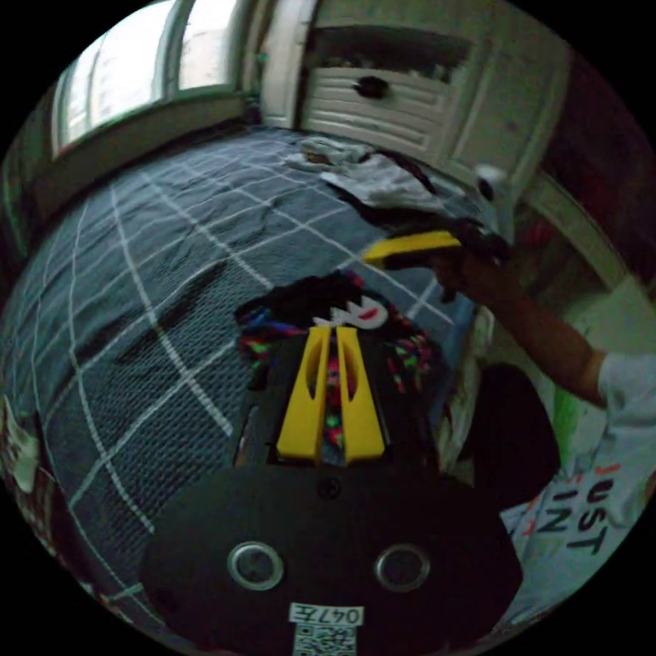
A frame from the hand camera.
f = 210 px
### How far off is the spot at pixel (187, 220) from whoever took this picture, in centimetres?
Approx. 44.5 cm

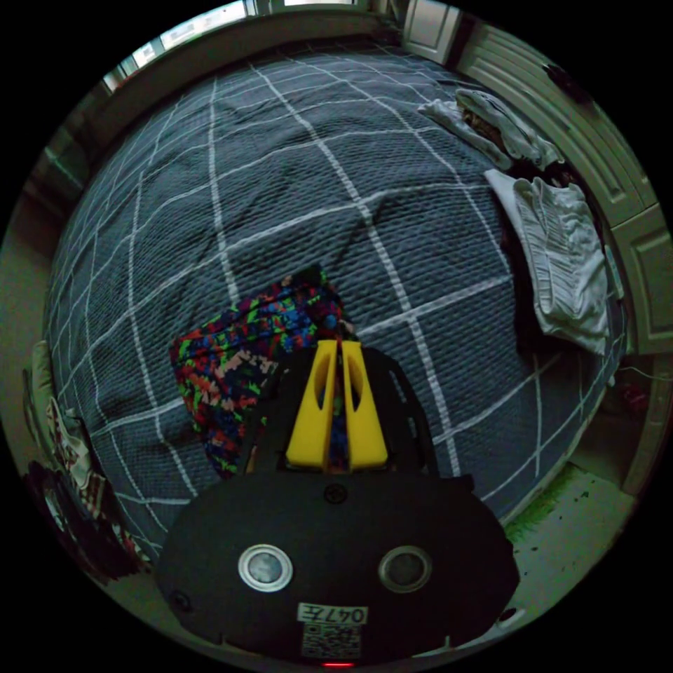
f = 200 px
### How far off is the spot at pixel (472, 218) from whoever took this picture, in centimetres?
Approx. 23.0 cm

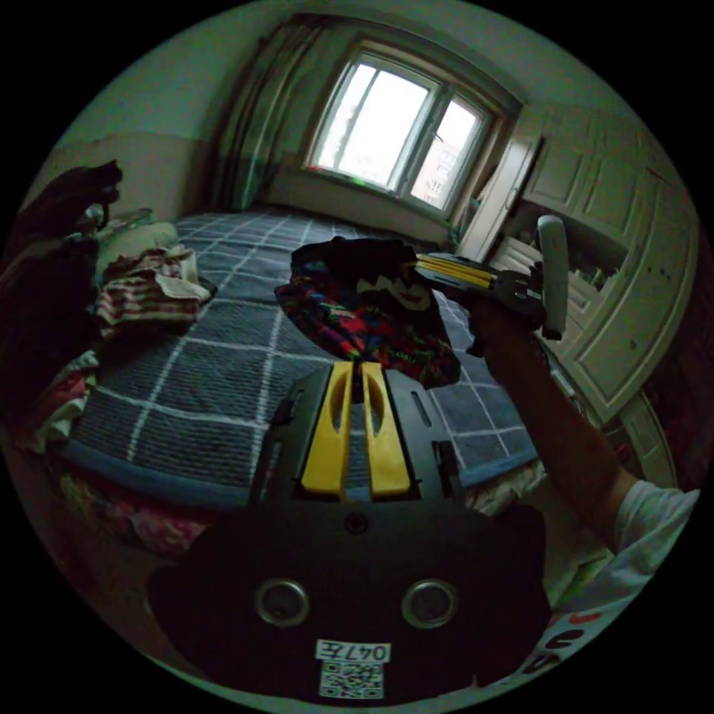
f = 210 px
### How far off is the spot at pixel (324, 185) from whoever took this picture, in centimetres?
Approx. 139.5 cm

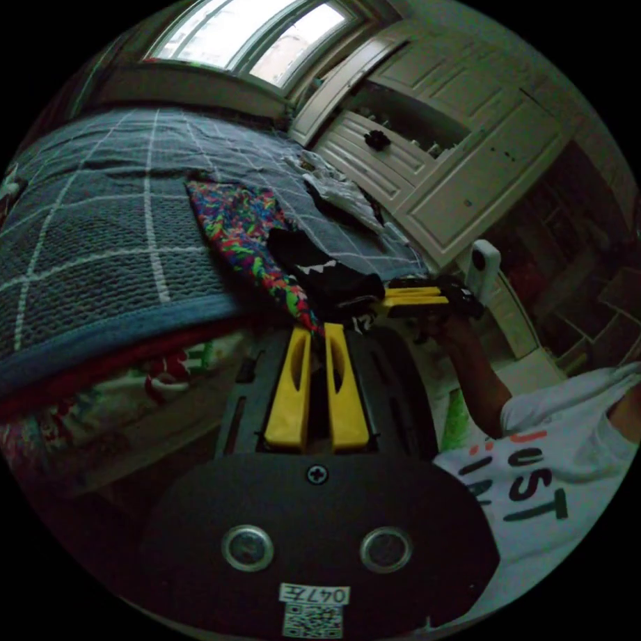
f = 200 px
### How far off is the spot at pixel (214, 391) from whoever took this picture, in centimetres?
Approx. 18.2 cm

